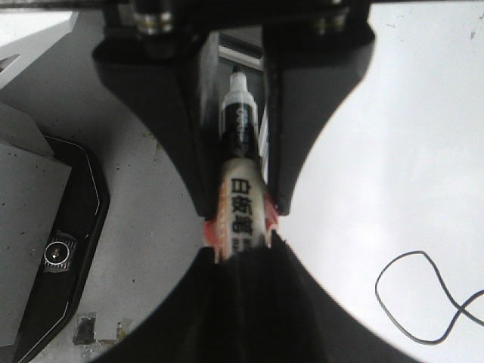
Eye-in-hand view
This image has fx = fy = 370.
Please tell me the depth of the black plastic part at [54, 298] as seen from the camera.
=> 88.7 centimeters
